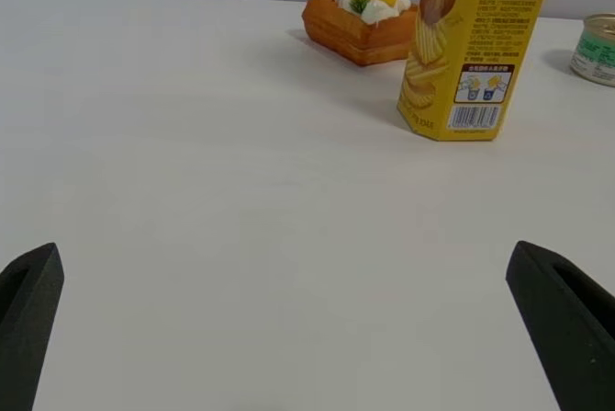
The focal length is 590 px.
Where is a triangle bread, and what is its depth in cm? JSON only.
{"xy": [356, 27], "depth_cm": 45.5}
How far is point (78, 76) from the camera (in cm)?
43.5
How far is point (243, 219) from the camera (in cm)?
30.7
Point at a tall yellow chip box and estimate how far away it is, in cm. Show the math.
Position in the image: (468, 42)
Edges: (414, 27), (526, 51)
Span in the image = √((526 − 414)² + (51 − 27)²) = 115 px
Physical span ≈ 6.7 cm
Depth = focal length × physical span / span in the image = 590 × 6.7 / 115 = 34.4 cm
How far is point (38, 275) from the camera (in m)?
0.11
